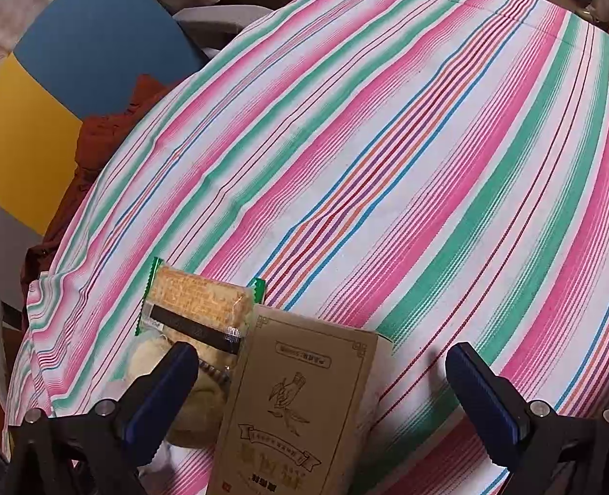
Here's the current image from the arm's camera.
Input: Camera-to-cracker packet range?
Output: 6.8 in
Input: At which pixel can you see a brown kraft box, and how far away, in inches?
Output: x=292, y=426, 3.7 in
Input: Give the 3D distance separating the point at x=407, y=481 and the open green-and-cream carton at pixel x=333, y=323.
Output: Not found
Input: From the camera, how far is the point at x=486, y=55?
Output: 7.0 in
